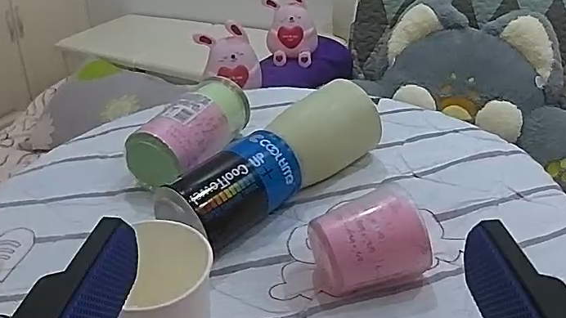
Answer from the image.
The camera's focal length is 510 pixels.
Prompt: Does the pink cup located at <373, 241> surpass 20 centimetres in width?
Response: Nope.

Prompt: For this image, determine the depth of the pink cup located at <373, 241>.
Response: 0.311 metres.

